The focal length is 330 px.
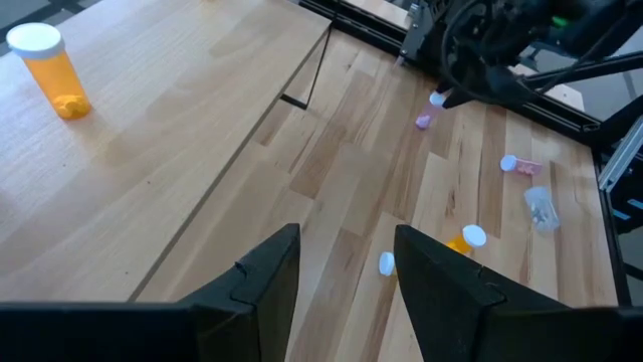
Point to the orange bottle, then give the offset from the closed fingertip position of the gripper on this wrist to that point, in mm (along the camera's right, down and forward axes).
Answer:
(55,70), offset (-181, -91, 96)

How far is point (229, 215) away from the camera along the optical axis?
0.387m

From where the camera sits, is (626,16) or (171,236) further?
(626,16)

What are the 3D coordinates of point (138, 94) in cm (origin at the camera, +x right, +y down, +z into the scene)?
(-15.2, -7.4, 26.5)

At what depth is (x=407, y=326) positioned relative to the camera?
37.5cm

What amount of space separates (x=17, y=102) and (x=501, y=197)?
22.96 inches

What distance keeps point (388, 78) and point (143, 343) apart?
0.619 meters

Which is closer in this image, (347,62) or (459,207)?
(459,207)

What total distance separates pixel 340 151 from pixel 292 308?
0.400 metres

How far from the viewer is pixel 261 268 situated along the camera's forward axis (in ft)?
0.237

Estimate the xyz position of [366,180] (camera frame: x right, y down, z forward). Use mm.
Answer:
(61, -5, 465)

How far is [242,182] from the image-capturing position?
41.5 centimetres

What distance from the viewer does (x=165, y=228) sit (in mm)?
214

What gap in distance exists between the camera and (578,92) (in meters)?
0.756

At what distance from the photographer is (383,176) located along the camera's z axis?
477 millimetres

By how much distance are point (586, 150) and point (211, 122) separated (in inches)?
28.11

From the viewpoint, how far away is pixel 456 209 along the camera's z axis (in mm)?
477

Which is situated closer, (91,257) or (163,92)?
(91,257)
